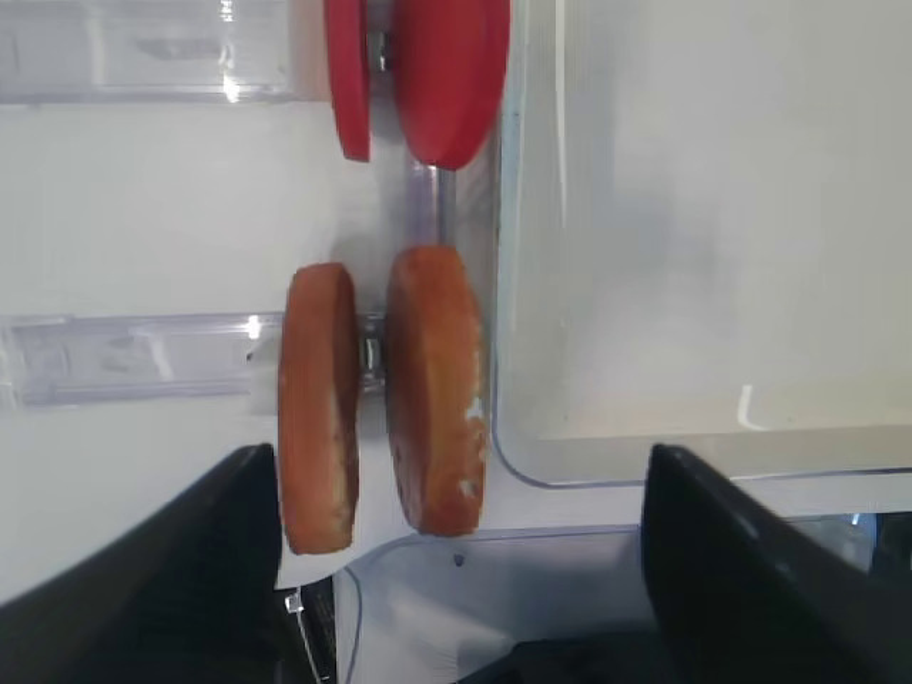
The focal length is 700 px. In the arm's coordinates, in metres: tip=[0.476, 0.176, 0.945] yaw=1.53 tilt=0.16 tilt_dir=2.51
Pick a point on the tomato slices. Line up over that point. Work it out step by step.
Tomato slices: pixel (422, 71)
Where the gripper would land: (434, 347)
Error right in the picture ~ 0.000 m
Error up in the picture ~ 0.075 m
Picture right, in the arm's axes = (cos(yaw), sin(yaw)) = (cos(1.53), sin(1.53)) = (0.041, 0.999)
Picture up, in the arm's axes = (-sin(yaw), cos(yaw)) = (-0.999, 0.041)
Move = error right * picture right + error up * picture up = 0.000 * (0.041, 0.999) + 0.075 * (-0.999, 0.041) = (-0.075, 0.003) m
Goal = tip + move = (0.476, 0.176) + (-0.075, 0.003) = (0.401, 0.179) m
Distance to move = sqrt((-0.075)**2 + 0.003**2) = 0.075 m
Already lined up (within 0.02 m)? 0.075 >= 0.02, so no
